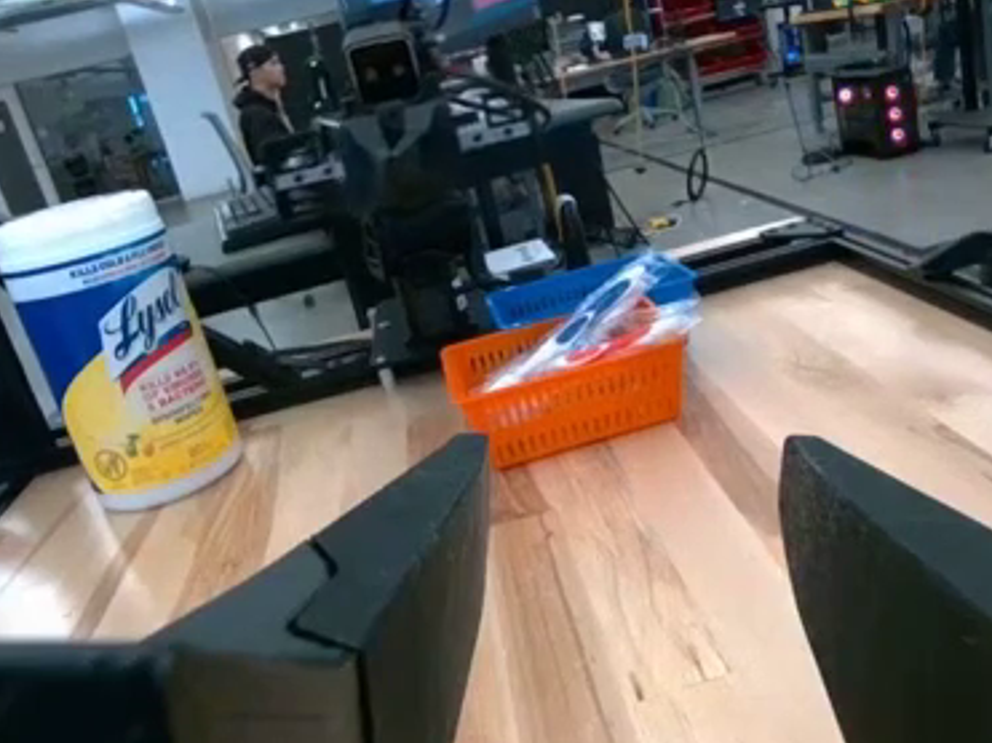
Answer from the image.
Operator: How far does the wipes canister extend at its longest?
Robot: ~21.1 cm
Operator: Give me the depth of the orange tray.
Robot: ~52.8 cm
